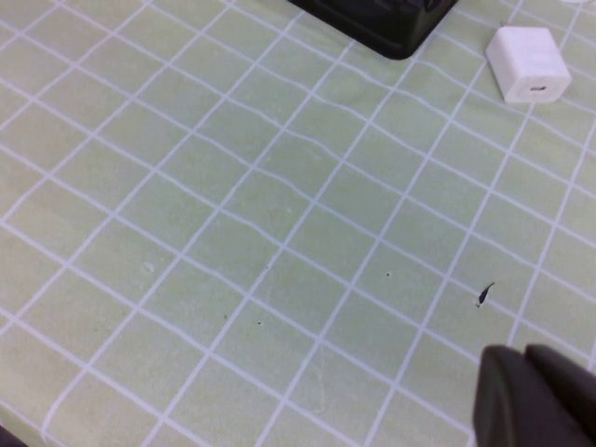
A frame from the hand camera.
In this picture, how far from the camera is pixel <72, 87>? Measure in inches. Looks like 14.9 inches.
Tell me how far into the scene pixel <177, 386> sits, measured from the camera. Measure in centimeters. Around 29.5 centimeters.
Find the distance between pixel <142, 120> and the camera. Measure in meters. The depth is 0.375 meters.
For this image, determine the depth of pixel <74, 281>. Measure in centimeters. Close to 31.4 centimeters.
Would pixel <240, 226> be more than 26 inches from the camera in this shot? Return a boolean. False
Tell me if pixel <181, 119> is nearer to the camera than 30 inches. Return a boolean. True
